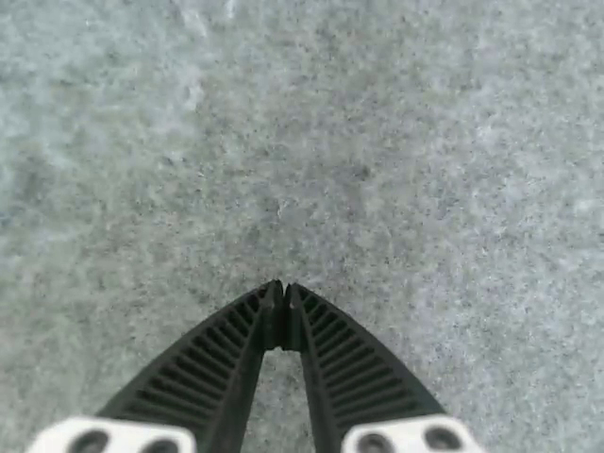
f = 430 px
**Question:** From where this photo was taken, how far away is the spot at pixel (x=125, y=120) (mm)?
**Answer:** I'd estimate 146 mm.

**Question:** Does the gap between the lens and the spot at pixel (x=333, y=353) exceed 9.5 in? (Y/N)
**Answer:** N

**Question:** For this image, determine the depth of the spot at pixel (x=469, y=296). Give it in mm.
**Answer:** About 157 mm from the camera.

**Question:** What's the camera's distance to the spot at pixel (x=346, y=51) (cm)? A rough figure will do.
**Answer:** Somewhere near 16 cm.

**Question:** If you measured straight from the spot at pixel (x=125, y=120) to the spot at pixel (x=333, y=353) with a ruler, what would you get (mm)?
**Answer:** That's roughly 105 mm.

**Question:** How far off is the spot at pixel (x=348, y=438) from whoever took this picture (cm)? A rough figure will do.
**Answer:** The depth is 7 cm.

